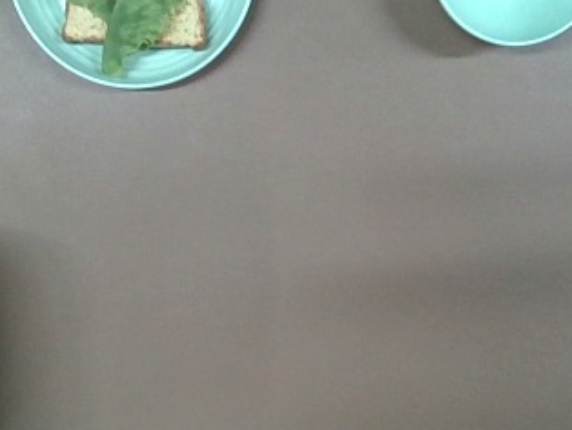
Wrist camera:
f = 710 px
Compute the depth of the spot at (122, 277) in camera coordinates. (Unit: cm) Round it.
62
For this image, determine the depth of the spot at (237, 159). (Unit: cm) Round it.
61
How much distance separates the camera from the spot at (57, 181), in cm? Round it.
61
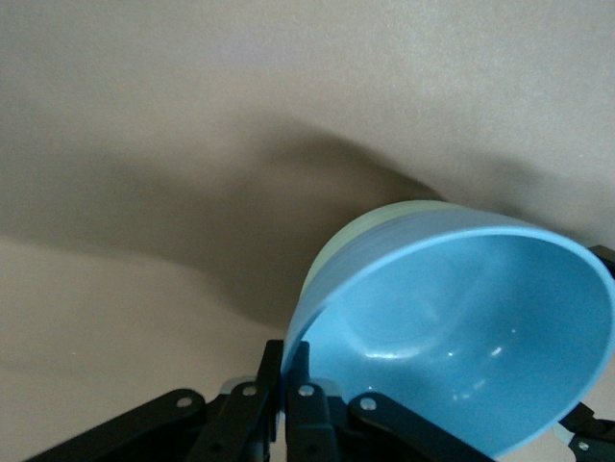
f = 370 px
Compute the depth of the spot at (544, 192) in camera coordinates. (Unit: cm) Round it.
22
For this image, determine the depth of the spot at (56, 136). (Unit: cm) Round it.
18
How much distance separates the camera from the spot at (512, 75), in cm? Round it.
19
